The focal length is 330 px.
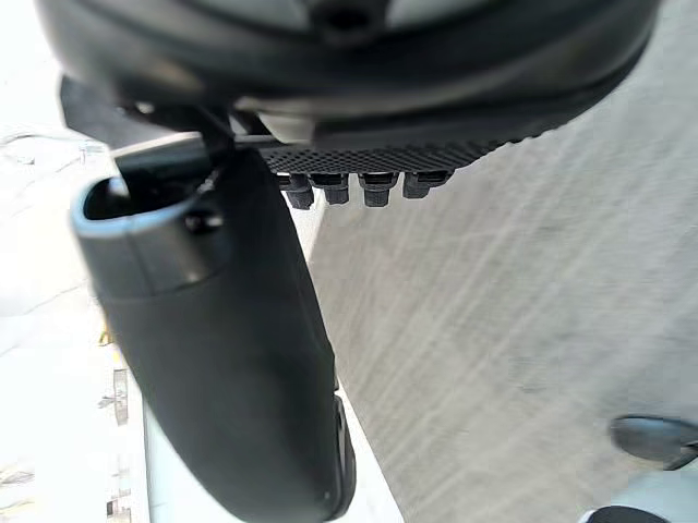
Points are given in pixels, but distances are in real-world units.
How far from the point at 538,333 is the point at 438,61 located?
0.749 metres

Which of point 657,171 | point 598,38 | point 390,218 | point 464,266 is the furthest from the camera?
point 390,218

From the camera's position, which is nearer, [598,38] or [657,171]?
[598,38]

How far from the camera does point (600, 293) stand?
0.581 meters

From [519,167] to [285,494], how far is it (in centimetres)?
75.3

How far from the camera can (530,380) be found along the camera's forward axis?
2.297 feet

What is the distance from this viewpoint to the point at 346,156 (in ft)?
0.254

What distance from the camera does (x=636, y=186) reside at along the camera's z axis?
527 millimetres

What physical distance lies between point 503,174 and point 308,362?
75.9 cm

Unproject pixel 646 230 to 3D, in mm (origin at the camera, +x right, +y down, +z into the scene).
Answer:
(461, -59, 521)

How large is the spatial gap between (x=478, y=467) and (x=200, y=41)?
100.4 centimetres

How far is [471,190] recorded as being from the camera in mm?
782

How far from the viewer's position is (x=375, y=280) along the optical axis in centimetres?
114.2

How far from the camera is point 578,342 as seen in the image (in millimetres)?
617

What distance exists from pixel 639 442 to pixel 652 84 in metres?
0.573

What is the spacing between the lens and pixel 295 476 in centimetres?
6.7

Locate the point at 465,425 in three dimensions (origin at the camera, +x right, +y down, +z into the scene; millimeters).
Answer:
(285, 407, 855)

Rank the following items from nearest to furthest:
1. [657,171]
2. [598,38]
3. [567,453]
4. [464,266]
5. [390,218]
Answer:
1. [598,38]
2. [657,171]
3. [567,453]
4. [464,266]
5. [390,218]

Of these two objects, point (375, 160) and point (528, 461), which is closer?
point (375, 160)

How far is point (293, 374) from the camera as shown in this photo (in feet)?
0.202

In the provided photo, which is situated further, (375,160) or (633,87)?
(633,87)

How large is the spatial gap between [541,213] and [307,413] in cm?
71.2

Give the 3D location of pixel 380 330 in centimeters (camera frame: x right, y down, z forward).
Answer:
(8.9, 22.0, 114.6)
